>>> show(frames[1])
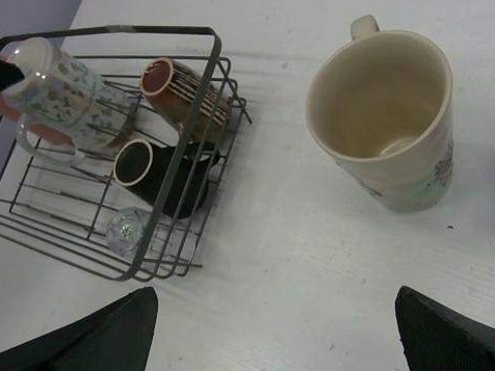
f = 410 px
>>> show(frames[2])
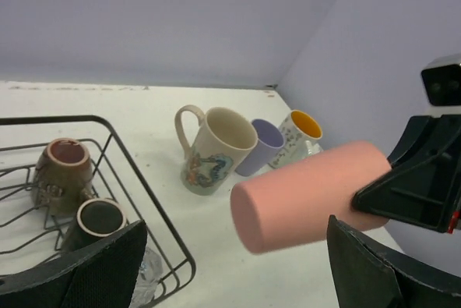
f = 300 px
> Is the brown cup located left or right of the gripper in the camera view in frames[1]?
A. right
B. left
B. left
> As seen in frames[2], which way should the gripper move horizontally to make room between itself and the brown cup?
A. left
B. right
B. right
